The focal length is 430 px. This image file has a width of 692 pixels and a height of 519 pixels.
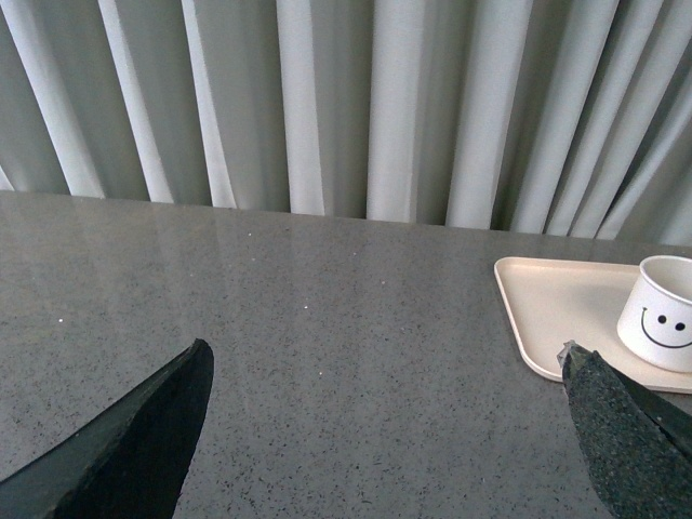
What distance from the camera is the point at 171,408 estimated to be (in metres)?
0.080

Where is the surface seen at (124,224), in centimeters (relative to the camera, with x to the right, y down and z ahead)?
(-34.8, -6.6, 67.8)

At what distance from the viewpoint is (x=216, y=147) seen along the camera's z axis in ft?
2.164

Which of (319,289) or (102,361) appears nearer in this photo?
(102,361)

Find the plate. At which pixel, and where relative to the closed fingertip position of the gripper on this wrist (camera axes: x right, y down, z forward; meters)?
[557,307], offset (0.244, 0.028, 0.410)

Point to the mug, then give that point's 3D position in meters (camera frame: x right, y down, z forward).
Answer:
(661, 317), at (0.298, 0.049, 0.403)

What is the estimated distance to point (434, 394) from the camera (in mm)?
395

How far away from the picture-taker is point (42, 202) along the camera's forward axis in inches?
29.29

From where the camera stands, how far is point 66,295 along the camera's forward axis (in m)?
0.513

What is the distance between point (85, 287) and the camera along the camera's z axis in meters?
0.529

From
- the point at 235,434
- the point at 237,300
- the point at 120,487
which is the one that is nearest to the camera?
the point at 120,487

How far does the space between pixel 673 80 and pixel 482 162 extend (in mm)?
249

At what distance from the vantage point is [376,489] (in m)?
0.316

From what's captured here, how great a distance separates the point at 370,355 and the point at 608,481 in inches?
14.03

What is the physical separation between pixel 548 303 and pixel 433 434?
0.832 feet

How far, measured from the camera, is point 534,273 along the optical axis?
1.892 feet

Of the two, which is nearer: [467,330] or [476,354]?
[476,354]

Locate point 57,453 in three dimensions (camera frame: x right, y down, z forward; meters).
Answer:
(-0.044, 0.029, 0.065)

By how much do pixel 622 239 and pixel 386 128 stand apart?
1.391 ft
